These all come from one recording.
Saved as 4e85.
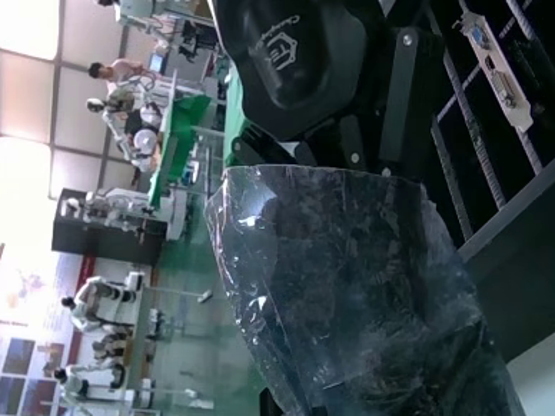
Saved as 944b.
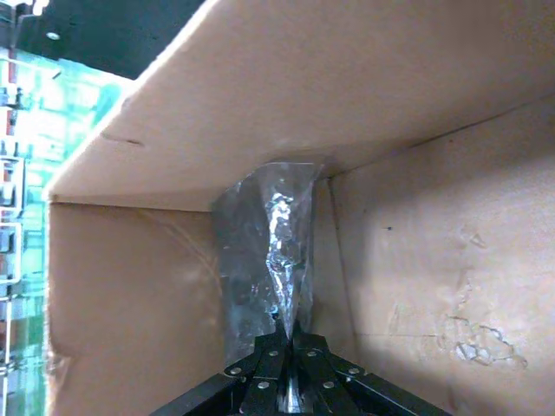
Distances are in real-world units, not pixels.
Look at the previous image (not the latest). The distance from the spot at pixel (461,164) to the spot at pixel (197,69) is 6.1m.
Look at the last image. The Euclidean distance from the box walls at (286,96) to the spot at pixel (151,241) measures 0.2m.
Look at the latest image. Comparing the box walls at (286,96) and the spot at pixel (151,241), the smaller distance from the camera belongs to the box walls at (286,96).
